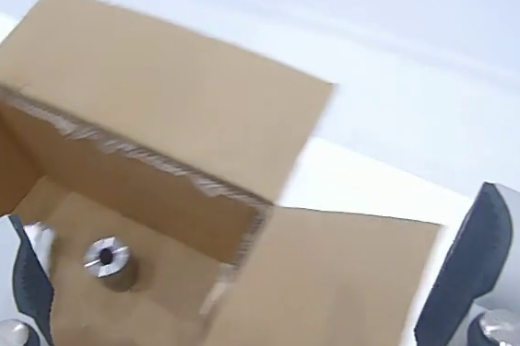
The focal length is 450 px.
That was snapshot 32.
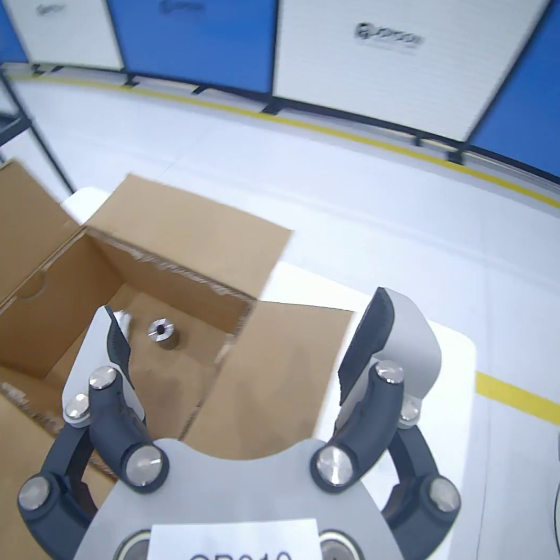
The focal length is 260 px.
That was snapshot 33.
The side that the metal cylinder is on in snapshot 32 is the left.
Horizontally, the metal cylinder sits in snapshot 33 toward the left.
